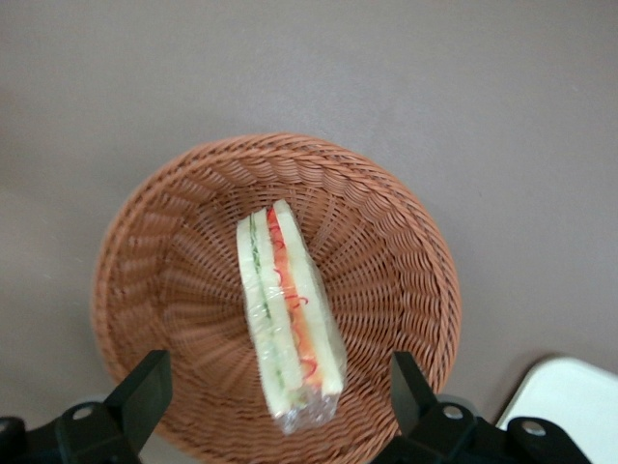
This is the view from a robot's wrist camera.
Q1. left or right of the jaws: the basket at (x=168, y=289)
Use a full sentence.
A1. In this image, the basket at (x=168, y=289) sits on the gripper's left.

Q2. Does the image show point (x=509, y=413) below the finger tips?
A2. Yes.

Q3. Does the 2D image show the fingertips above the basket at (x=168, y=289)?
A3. No.

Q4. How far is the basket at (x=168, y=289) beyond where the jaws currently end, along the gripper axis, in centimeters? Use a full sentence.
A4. The basket at (x=168, y=289) lies ahead of the gripper tips, along the gripper axis, by 17 centimetres.

